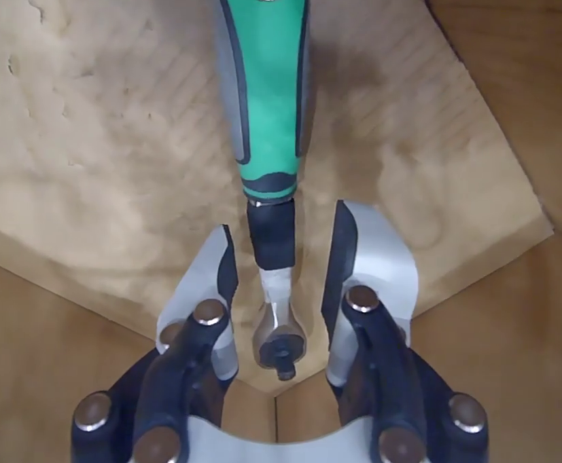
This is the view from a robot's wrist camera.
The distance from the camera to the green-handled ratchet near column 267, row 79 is 96 mm.
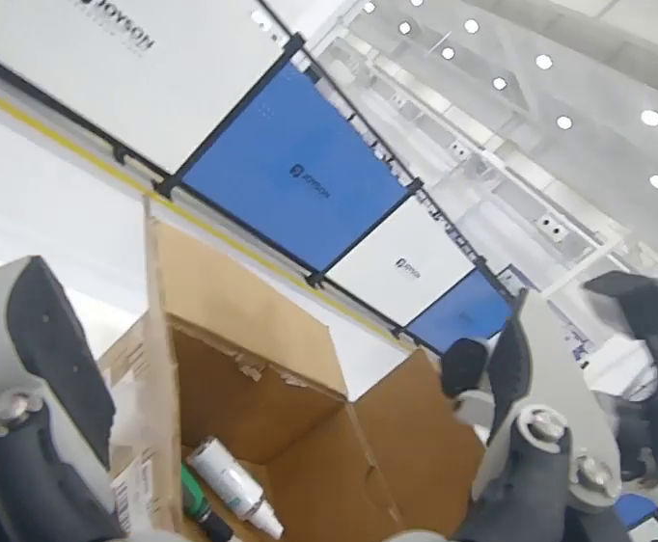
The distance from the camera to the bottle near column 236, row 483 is 503 mm.
